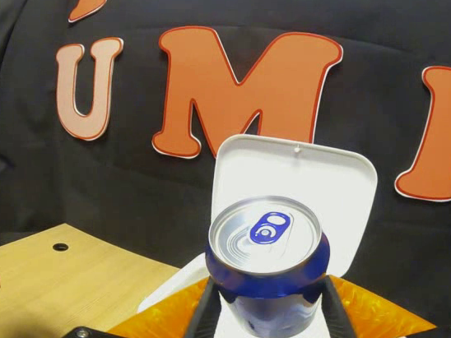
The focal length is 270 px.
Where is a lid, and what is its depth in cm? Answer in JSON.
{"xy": [320, 175], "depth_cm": 26.1}
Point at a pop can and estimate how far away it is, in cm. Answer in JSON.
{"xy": [266, 243], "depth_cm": 10.9}
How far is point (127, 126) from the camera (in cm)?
49.4
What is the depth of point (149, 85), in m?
0.450
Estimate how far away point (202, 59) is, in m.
0.410
